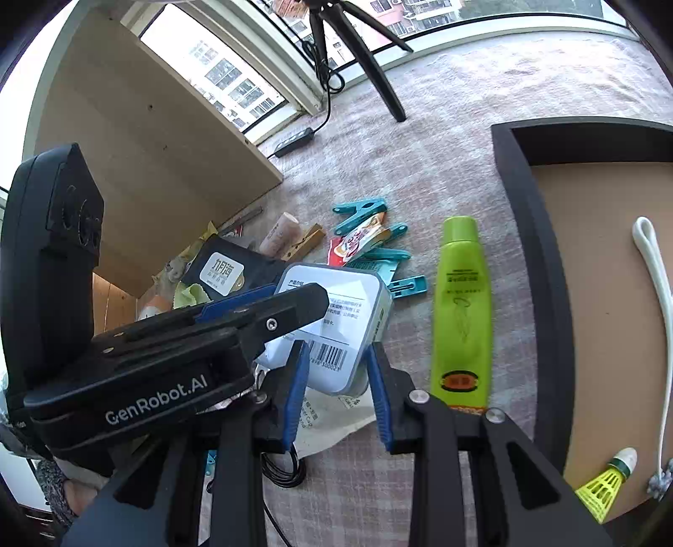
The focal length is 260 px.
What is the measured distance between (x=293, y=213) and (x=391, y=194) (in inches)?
4.70

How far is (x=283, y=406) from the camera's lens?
2.97 inches

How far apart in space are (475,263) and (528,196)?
5.9cm

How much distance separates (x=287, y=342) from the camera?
136 millimetres

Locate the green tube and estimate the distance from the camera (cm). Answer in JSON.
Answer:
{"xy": [461, 303], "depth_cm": 16.2}

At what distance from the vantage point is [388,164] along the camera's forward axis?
242 mm

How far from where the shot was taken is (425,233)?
20.4 centimetres

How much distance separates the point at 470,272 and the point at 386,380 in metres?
0.108

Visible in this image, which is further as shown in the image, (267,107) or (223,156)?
(267,107)

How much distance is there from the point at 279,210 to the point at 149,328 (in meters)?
0.229

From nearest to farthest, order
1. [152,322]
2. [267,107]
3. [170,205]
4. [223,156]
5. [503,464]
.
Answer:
[503,464] < [152,322] < [223,156] < [170,205] < [267,107]

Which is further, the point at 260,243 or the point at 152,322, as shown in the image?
the point at 260,243

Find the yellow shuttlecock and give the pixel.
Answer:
(606, 482)

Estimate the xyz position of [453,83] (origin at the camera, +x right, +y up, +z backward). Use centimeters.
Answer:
(14.4, 24.5, -22.6)

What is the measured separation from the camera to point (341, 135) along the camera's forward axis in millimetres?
291

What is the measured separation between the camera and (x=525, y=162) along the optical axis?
4.96 inches

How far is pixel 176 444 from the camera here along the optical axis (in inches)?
2.06

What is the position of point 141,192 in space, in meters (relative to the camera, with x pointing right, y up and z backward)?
(-0.299, 0.135, -0.294)

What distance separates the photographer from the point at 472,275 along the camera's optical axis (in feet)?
0.521
